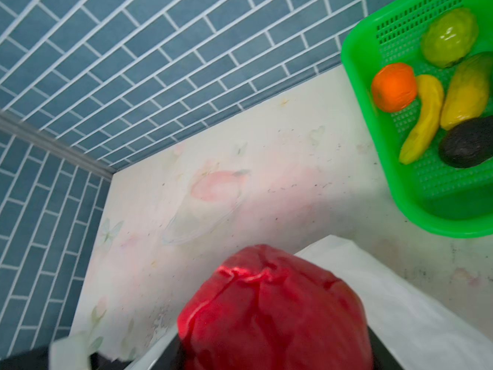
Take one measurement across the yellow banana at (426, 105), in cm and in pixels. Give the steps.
Real size ~ 13.5 cm
Opposite edges: (415, 161), (432, 76)
Size in pixels = sqrt((432 - 415)**2 + (161 - 76)**2) = 87 px
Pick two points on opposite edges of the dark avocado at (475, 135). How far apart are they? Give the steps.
Real size ~ 5.3 cm
Opposite edges: (467, 120), (489, 158)
Size in pixels = sqrt((489 - 467)**2 + (158 - 120)**2) = 44 px
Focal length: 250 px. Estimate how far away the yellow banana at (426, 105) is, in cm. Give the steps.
Distance = focal length * real size / size in pixels = 250 * 13.5 / 87 = 38.8 cm
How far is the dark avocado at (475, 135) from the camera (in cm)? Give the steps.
Distance = focal length * real size / size in pixels = 250 * 5.3 / 44 = 30.1 cm
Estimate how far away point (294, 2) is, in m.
0.478
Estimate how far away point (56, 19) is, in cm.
48.9
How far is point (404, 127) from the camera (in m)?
0.424
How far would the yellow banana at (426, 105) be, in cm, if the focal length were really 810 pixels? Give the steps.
Distance = focal length * real size / size in pixels = 810 * 13.5 / 87 = 125.7 cm
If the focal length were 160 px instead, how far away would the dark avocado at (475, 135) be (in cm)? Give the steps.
Distance = focal length * real size / size in pixels = 160 * 5.3 / 44 = 19.3 cm
